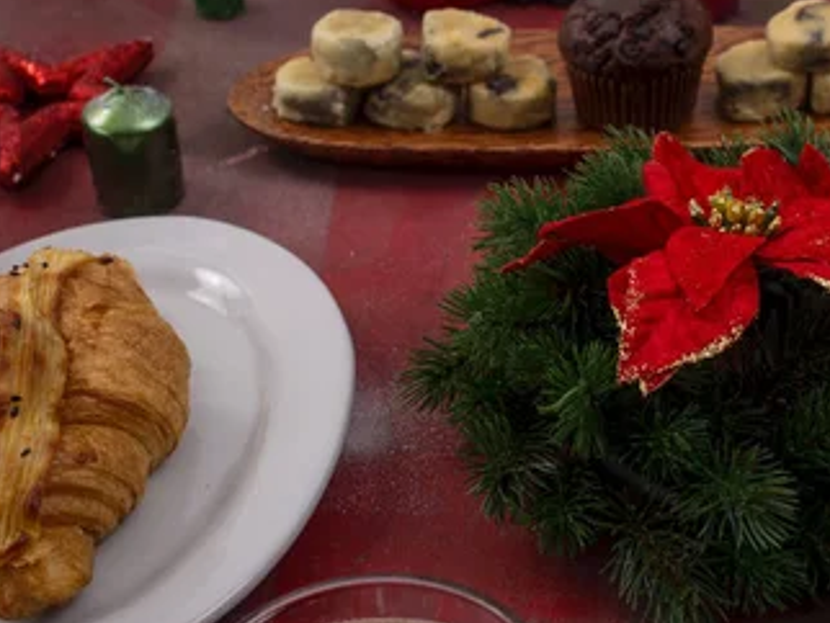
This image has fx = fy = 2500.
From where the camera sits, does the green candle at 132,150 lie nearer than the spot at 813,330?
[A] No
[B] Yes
A
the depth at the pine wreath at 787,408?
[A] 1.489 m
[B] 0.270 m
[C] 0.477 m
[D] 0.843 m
D
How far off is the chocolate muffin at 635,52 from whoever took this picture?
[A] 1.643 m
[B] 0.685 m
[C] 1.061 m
C
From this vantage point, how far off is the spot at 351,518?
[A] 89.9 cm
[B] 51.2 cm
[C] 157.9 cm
A
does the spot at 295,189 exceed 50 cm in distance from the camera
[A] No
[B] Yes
B
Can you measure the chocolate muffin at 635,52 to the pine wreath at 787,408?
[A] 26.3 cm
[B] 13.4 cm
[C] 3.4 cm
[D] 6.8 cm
A
